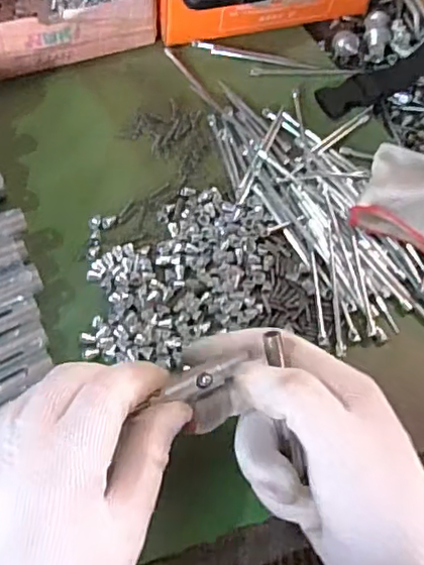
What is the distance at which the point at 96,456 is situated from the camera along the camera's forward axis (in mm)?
238

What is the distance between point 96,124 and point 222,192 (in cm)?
11.4

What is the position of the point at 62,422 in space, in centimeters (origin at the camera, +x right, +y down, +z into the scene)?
(-6.0, 5.5, 23.9)

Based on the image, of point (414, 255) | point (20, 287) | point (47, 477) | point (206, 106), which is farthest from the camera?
point (206, 106)

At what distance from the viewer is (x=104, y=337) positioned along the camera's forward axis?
0.36 m

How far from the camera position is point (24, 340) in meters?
0.35

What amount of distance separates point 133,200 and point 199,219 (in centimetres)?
4.9

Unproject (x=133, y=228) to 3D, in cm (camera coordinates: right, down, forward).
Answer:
(-5.4, -3.8, 39.4)

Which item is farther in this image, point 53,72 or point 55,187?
point 53,72

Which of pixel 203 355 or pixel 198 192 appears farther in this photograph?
pixel 198 192

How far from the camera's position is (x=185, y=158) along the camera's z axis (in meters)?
0.42

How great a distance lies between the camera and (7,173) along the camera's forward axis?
410mm

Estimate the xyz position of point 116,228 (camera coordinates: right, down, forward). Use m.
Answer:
(-0.065, -0.038, 0.393)

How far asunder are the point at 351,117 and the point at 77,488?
33.2 centimetres

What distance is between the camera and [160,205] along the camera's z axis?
1.322ft

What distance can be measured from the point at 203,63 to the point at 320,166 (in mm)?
138

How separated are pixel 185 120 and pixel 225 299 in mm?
152

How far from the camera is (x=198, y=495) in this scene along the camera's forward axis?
12.71 inches

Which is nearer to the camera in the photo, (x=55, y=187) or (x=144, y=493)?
(x=144, y=493)

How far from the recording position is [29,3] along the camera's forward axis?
0.49 metres

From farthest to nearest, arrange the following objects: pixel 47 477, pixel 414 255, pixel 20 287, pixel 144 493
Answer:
pixel 414 255 → pixel 20 287 → pixel 144 493 → pixel 47 477

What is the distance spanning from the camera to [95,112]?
0.44 meters

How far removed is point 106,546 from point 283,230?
22.7cm
